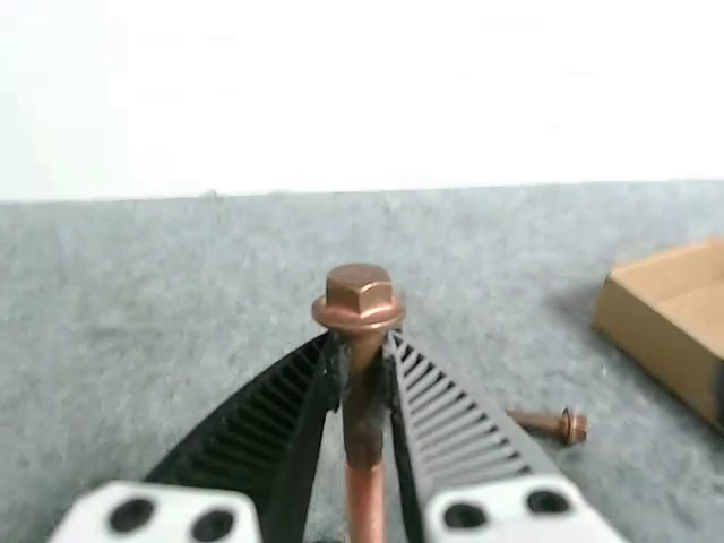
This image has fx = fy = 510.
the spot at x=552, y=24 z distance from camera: 43.1 centimetres.
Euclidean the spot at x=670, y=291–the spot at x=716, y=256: 4.7 centimetres.
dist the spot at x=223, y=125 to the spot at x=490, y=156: 24.8 centimetres.
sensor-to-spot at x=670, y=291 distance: 36.6 centimetres.
